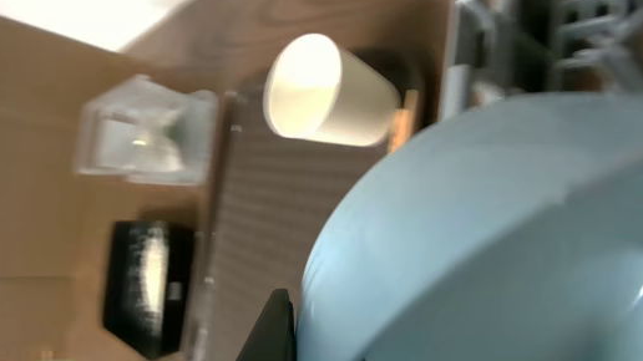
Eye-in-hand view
> Estimate the distance that separates the spot at pixel (187, 183) and the spot at pixel (314, 224). (Unit: centimeters)
29.1 cm
> does the spot at pixel (334, 122) sit closer to the lens than the spot at pixel (187, 183) does
(yes/no)
Yes
> Estimate how far from the lens the spot at pixel (247, 121) is. (Unit: centimeters)
49.4 cm
> How far off is the spot at pixel (217, 244) from whoever took this picture? (Unit: centimeters)
50.7 cm
